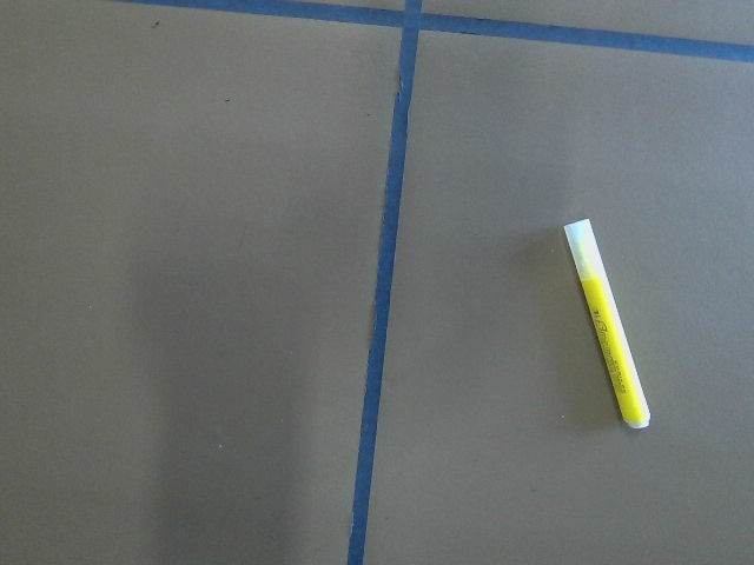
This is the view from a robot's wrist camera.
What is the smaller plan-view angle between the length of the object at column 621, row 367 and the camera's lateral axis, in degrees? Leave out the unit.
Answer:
73
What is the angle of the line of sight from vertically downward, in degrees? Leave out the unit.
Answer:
2
